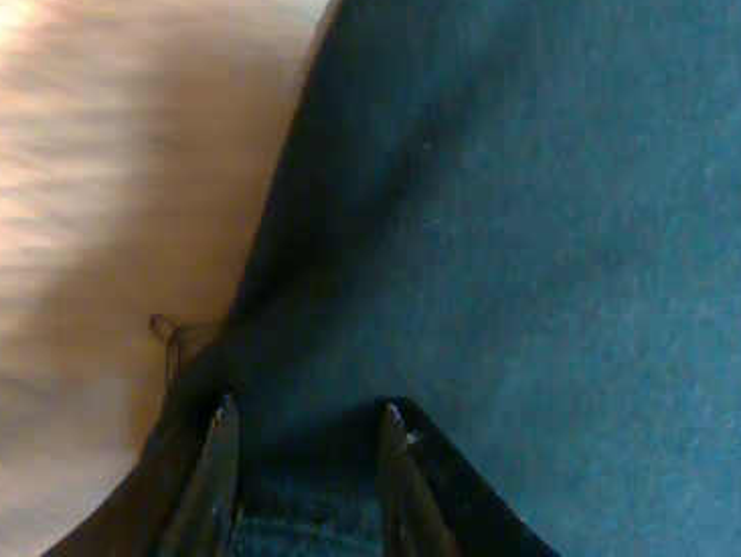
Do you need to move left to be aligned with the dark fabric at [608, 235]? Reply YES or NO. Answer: NO
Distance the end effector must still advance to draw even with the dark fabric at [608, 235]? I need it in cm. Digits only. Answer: 1.8
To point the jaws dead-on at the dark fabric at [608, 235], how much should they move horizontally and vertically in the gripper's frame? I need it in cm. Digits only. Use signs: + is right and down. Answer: 4.7, -2.2
